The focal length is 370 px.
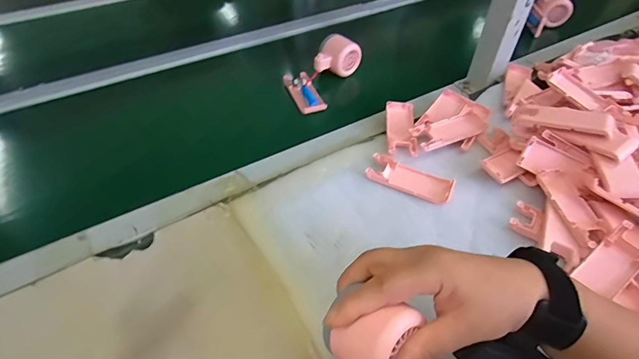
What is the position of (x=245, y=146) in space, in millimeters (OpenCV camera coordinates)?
(-153, -70, 762)

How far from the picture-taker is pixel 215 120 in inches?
29.55

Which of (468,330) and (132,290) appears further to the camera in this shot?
(132,290)

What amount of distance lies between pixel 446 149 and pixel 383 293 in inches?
12.24

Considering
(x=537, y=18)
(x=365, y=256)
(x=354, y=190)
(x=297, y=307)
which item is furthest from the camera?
(x=537, y=18)

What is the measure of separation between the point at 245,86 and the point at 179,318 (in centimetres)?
52.0

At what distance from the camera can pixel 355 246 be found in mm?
405

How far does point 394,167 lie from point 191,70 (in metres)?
0.49

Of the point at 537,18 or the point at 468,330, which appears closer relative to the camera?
the point at 468,330

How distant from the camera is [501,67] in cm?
59.6

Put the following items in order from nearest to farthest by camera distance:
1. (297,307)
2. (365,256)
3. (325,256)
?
(365,256)
(297,307)
(325,256)

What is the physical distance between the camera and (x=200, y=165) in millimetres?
744

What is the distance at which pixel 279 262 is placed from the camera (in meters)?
0.39

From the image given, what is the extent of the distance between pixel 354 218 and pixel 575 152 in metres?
0.28

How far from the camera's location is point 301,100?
587 millimetres

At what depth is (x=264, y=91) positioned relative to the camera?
0.78 m

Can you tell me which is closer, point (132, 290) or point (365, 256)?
point (365, 256)

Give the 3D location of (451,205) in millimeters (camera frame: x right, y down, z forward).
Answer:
(157, 31, 435)

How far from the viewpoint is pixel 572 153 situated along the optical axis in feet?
1.46

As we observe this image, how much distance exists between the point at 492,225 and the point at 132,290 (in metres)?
0.39

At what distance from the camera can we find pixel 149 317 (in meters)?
0.35

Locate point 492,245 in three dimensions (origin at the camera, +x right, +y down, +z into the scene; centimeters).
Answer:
(19.1, 7.3, 40.6)

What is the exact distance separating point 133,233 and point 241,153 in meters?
0.37
